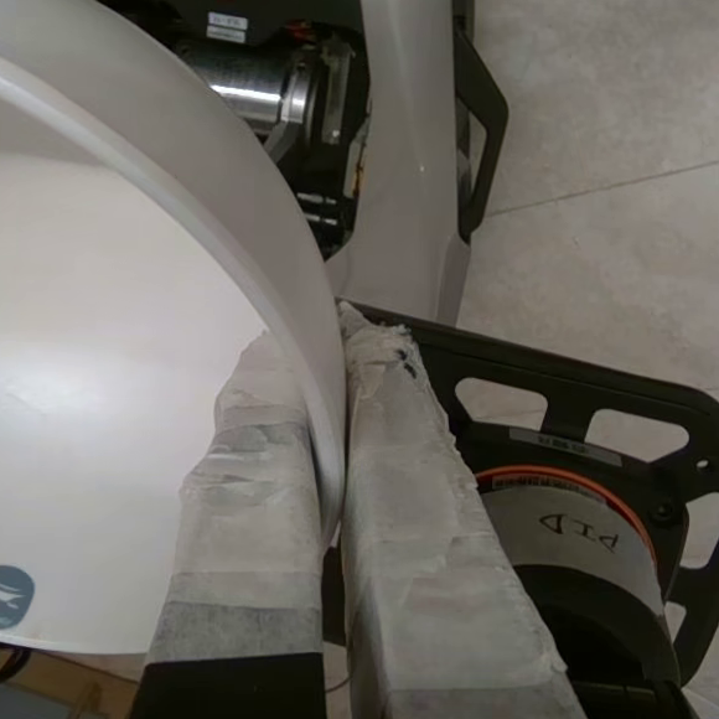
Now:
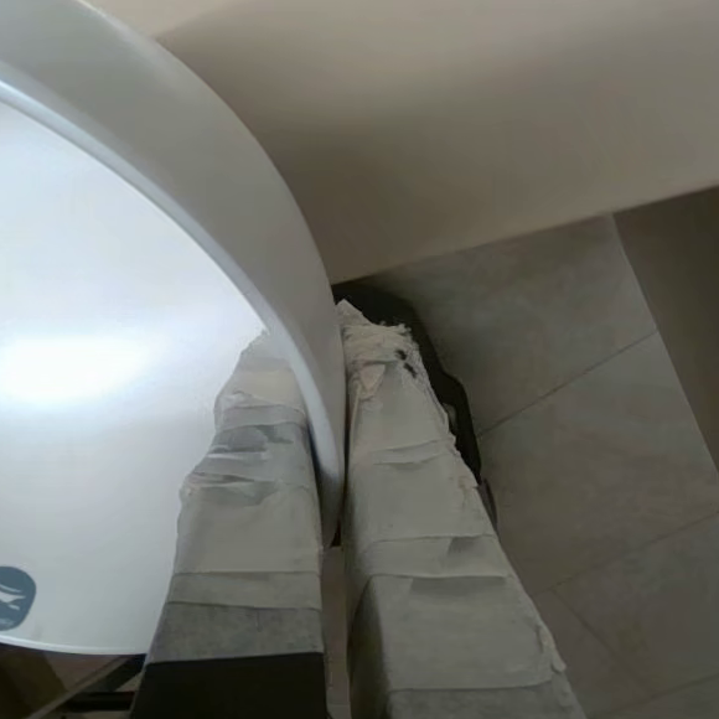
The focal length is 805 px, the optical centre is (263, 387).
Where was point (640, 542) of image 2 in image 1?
hidden
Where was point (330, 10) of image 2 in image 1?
out of view
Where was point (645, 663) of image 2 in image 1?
hidden
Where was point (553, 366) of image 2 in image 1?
[584, 166]
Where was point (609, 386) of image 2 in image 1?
[630, 211]
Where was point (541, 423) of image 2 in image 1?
[539, 229]
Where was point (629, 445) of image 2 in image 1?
[616, 287]
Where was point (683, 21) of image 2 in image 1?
out of view
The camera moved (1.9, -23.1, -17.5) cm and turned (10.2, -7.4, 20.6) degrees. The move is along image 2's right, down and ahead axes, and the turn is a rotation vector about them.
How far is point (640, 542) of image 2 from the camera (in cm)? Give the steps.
Match in image 1: hidden, so can't triangulate
Estimated depth ≈ 132.6 cm
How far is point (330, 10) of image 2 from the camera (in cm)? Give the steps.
Match in image 1: out of view, so can't triangulate
Estimated depth ≈ 16.4 cm
